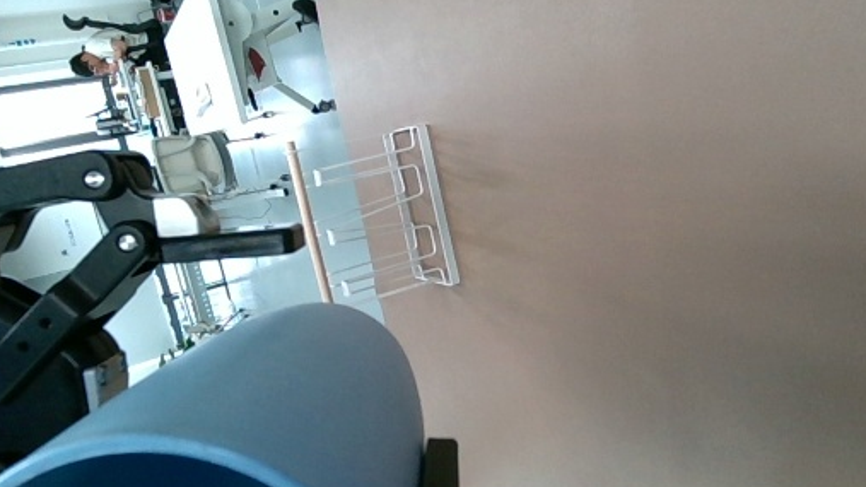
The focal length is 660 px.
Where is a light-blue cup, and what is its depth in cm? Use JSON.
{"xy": [287, 419], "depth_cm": 10.7}
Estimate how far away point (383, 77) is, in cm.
99.1
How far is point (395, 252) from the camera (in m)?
1.093
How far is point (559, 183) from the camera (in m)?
0.664
